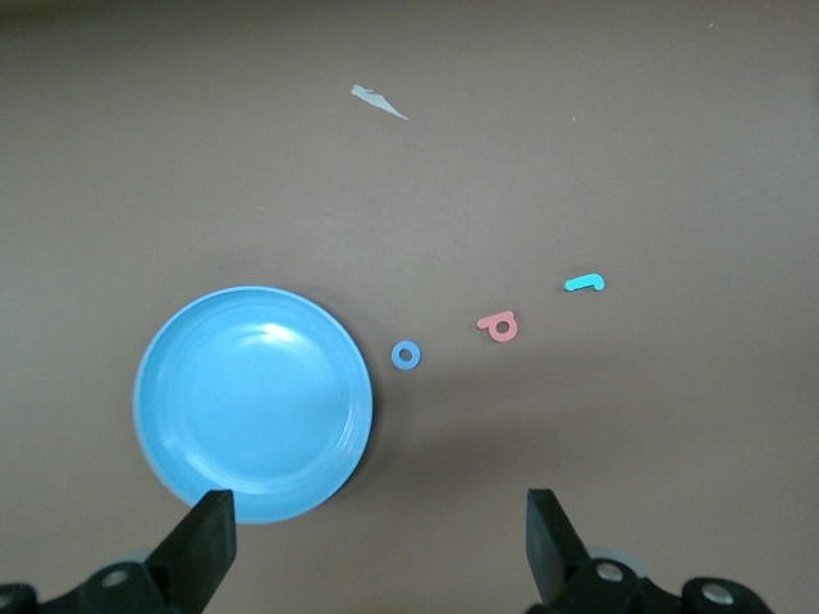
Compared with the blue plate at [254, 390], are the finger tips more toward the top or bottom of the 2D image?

bottom

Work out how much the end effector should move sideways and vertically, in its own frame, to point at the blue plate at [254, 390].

left by 13 centimetres / down by 3 centimetres

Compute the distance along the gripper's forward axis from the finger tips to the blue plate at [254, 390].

about 26 centimetres

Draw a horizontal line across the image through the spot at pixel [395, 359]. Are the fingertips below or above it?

below

